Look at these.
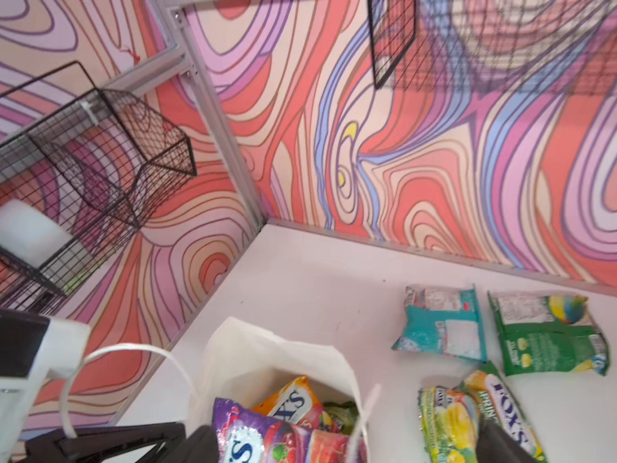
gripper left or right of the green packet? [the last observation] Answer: Left
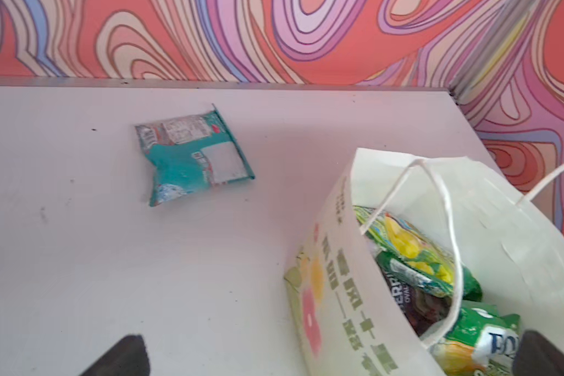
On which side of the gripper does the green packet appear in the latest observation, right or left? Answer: Right
